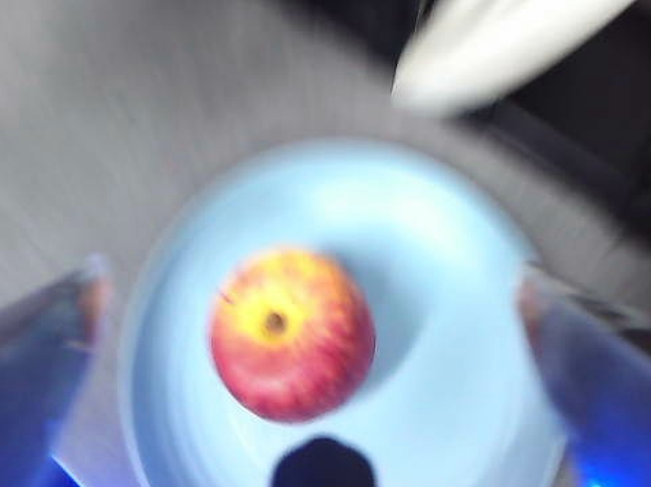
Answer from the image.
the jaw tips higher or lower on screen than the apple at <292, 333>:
higher
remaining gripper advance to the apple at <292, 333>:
8 cm
